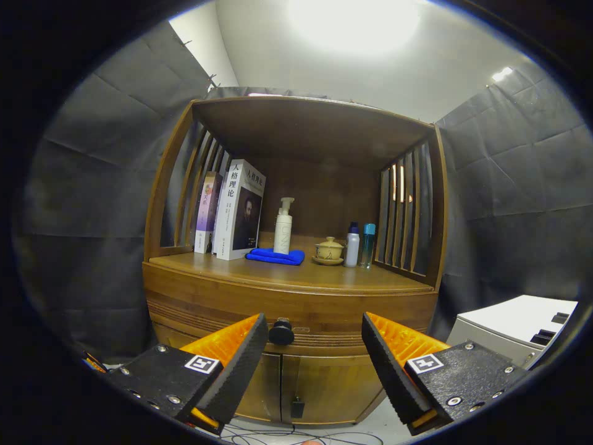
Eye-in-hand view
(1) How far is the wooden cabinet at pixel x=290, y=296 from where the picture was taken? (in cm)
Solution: approximately 27.5 cm
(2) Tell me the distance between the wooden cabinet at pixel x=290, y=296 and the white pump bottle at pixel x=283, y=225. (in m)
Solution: approximately 0.294 m
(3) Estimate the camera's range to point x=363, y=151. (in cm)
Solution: approximately 52.8 cm
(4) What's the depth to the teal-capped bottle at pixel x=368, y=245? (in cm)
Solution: approximately 54.7 cm
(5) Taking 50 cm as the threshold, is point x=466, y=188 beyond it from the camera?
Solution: yep
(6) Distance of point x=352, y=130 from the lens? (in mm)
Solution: approximately 419 mm
